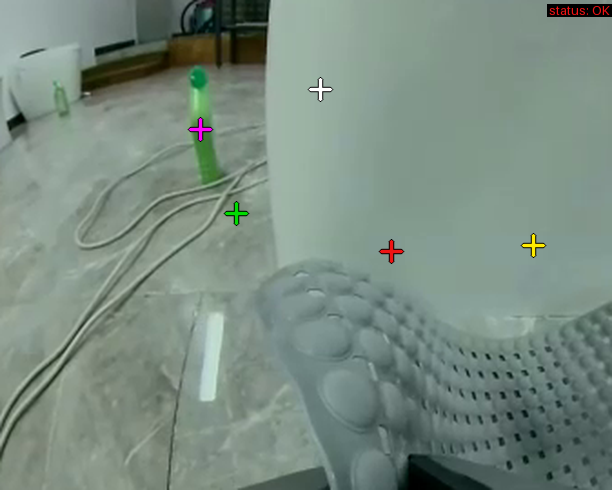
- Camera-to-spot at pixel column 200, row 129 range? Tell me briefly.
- Depth: 22.1 in.
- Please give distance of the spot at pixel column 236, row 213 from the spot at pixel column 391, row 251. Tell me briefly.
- Roughly 13.5 in in a straight line.
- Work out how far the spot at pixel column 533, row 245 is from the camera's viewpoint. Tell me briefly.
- About 10.0 in from the camera.
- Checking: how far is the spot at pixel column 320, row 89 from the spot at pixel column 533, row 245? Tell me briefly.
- I'd say 11.0 in.
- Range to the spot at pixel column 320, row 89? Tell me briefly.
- Approximately 7.9 in.
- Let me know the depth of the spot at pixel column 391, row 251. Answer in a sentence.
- The camera is 11.0 in from the spot at pixel column 391, row 251.
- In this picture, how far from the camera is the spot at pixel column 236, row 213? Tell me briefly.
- That's 21.2 in.
